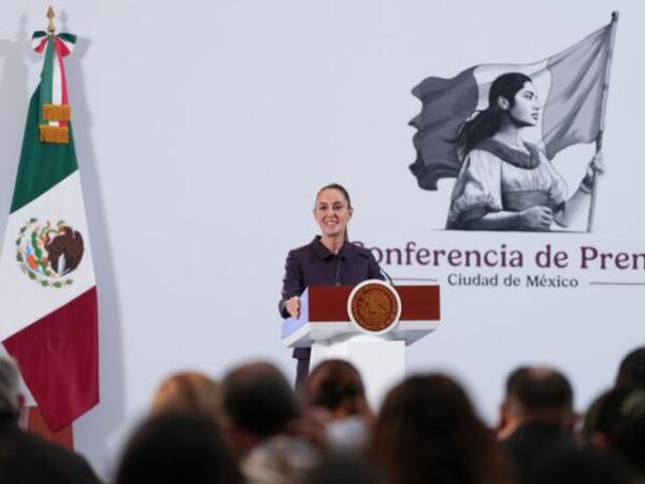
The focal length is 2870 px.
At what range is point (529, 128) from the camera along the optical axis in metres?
18.2

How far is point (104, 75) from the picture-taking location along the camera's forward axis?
655 inches

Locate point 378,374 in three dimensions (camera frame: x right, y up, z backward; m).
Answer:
(0.23, -0.54, -11.71)

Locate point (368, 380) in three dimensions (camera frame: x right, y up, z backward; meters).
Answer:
(0.19, -0.56, -11.70)

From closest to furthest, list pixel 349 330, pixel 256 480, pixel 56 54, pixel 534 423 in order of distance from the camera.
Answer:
1. pixel 256 480
2. pixel 534 423
3. pixel 349 330
4. pixel 56 54

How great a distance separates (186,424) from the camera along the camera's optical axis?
4160mm

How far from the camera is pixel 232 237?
55.7ft

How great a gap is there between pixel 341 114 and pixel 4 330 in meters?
2.76

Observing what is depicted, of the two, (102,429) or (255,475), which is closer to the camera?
(255,475)

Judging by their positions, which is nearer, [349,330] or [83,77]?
[349,330]

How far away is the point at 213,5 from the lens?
17.1 m

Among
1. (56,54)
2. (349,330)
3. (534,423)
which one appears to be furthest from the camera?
(56,54)

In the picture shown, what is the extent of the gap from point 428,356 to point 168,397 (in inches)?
399

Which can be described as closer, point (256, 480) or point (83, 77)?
point (256, 480)

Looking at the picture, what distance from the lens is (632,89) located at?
60.0 feet

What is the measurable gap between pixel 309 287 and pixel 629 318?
6.37 metres

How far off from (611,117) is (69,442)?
4.40 meters

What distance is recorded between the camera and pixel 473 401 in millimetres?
5832

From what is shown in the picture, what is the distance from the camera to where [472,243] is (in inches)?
696

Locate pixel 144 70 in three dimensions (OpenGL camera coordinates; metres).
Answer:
(-1.04, 1.00, -16.77)

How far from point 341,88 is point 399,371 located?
5.76 metres

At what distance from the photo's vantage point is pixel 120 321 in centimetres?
1655

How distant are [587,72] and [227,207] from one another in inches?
105
